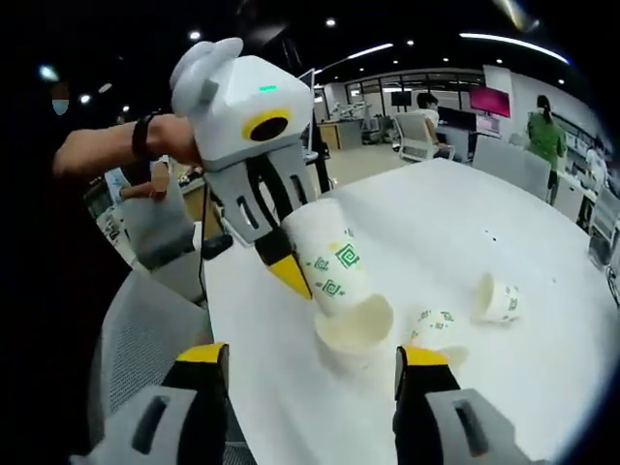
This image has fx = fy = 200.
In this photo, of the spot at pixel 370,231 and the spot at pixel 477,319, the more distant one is the spot at pixel 370,231.
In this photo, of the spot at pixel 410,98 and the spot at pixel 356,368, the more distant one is the spot at pixel 410,98.
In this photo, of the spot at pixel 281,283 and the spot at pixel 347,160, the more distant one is the spot at pixel 347,160.
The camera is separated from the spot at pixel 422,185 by 604 mm.
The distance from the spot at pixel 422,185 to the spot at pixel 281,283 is 573 mm.
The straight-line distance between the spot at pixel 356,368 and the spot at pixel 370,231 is 306 mm.
